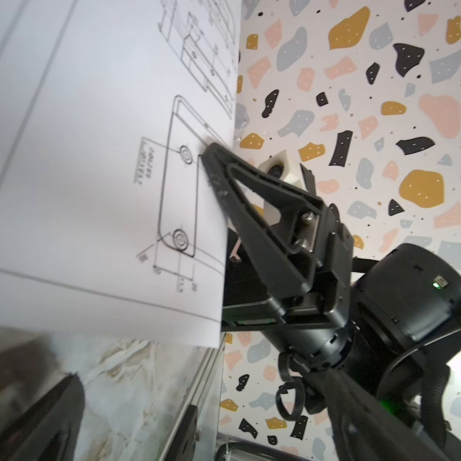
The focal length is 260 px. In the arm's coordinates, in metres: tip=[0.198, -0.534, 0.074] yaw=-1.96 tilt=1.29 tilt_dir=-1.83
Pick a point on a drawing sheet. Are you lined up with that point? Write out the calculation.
Drawing sheet: at (31, 119)
Going straight down, the gripper lands at: (67, 358)
Gap right in the image ≈ -0.013 m
Gap up in the image ≈ 0.084 m
Image right, in the arm's axes = (cos(yaw), sin(yaw)) = (cos(-1.96), sin(-1.96)) = (-0.379, -0.925)
Image up, in the arm's axes = (-sin(yaw), cos(yaw)) = (0.925, -0.379)
Move = gap right × image right + gap up × image up = -0.013 × (-0.379, -0.925) + 0.084 × (0.925, -0.379) = (0.083, -0.020) m
Target = tip + move = (0.198, -0.534) + (0.083, -0.020) = (0.281, -0.554) m
Distance to move = √(0.083² + (-0.020)²) = 0.085 m
Lined up (within 0.02 m)? 0.085 ≥ 0.02, so no
